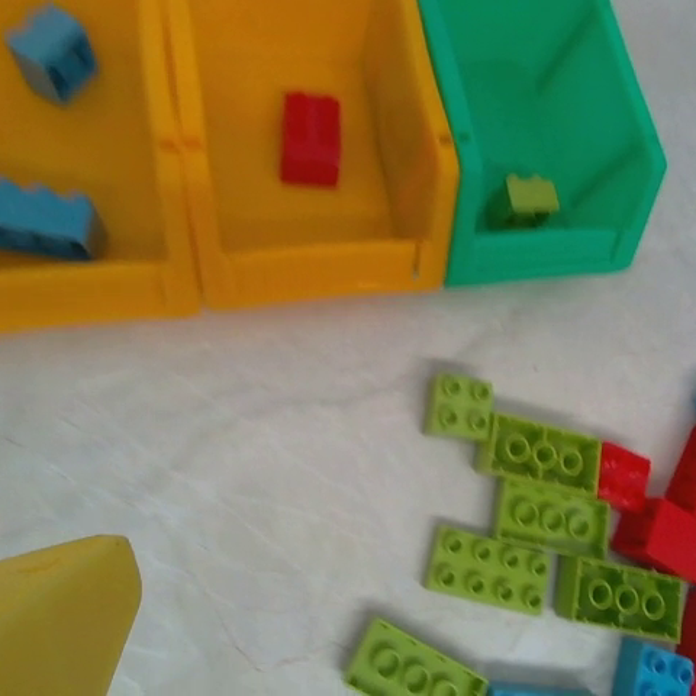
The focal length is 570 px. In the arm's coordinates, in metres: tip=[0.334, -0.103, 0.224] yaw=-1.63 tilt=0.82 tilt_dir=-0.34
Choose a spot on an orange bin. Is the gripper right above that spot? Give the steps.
Orange bin: pixel (77, 292)
Where the gripper would land: (299, 548)
Offset right in the picture ≈ -0.104 m
Offset up in the picture ≈ 0.104 m
Picture right, in the arm's axes = (cos(yaw), sin(yaw)) = (cos(-1.63), sin(-1.63)) = (-0.059, -0.998)
Picture up, in the arm's axes = (-sin(yaw), cos(yaw)) = (0.998, -0.059)
Move = offset right × picture right + offset up × picture up = -0.104 × (-0.059, -0.998) + 0.104 × (0.998, -0.059) = (0.110, 0.098) m
Goal = tip + move = (0.334, -0.103) + (0.110, 0.098) = (0.444, -0.005) m
Length of the move = √(0.110² + 0.098²) = 0.147 m
Lined up (within 0.02 m)? 0.147 ≥ 0.02, so no
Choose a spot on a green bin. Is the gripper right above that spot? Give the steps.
Green bin: pixel (540, 255)
Where the gripper would land: (299, 548)
Offset right in the picture ≈ 0.116 m
Offset up in the picture ≈ 0.151 m
Picture right, in the arm's axes = (cos(yaw), sin(yaw)) = (cos(-1.63), sin(-1.63)) = (-0.059, -0.998)
Picture up, in the arm's axes = (-sin(yaw), cos(yaw)) = (0.998, -0.059)
Move = offset right × picture right + offset up × picture up = 0.116 × (-0.059, -0.998) + 0.151 × (0.998, -0.059) = (0.144, -0.125) m
Goal = tip + move = (0.334, -0.103) + (0.144, -0.125) = (0.478, -0.228) m
Length of the move = √(0.144² + (-0.125)²) = 0.191 m
Lined up (within 0.02 m)? 0.191 ≥ 0.02, so no
